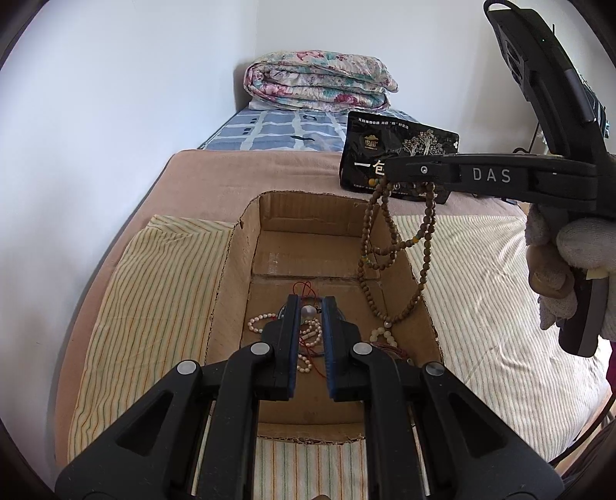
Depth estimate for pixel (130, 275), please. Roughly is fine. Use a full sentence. From where the picture was taken, pixel (130, 275) is about 243 mm away.
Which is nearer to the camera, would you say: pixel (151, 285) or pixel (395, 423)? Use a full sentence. Of pixel (151, 285) and pixel (395, 423), the one in front from the camera's view is pixel (395, 423).
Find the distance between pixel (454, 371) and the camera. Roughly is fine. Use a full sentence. In this image, the depth of pixel (454, 371) is roughly 192 mm.
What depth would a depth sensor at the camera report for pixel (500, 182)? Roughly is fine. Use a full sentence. Relative to the camera, pixel (500, 182) sits at a depth of 72 mm.
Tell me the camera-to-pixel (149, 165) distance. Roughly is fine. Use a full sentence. The camera sees pixel (149, 165) at a depth of 395 mm.
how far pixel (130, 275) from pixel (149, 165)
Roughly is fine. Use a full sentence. From pixel (130, 275) to pixel (149, 165) it is 273 mm.
